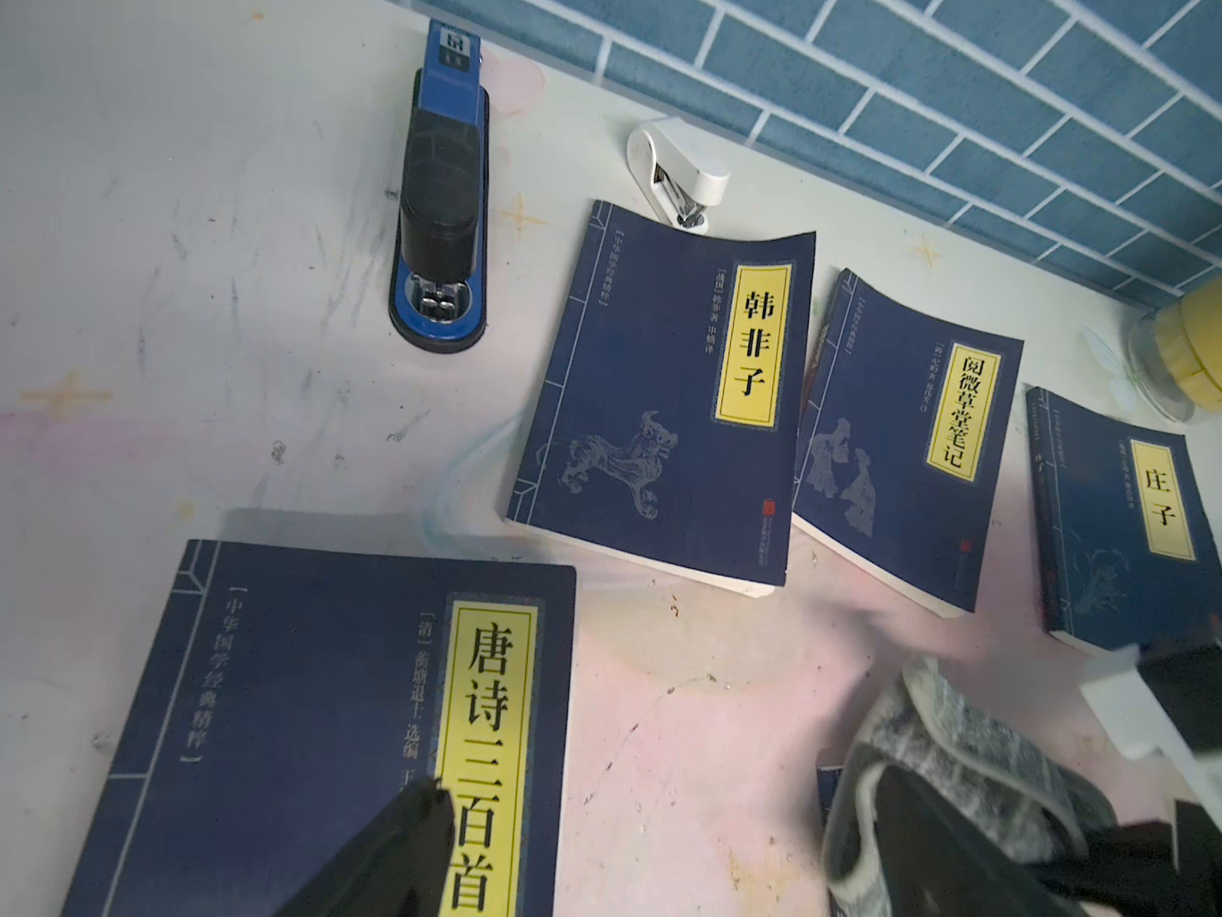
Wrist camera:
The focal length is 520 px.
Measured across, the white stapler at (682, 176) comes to 4 cm.
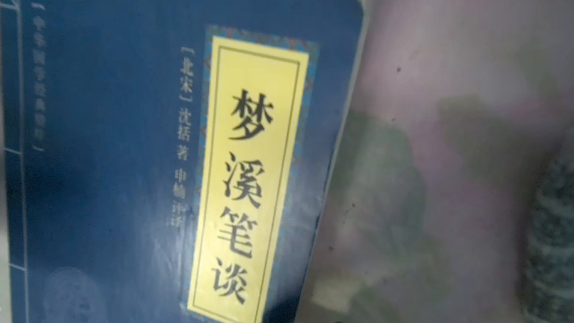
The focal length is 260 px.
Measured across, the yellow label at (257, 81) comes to 3 cm.
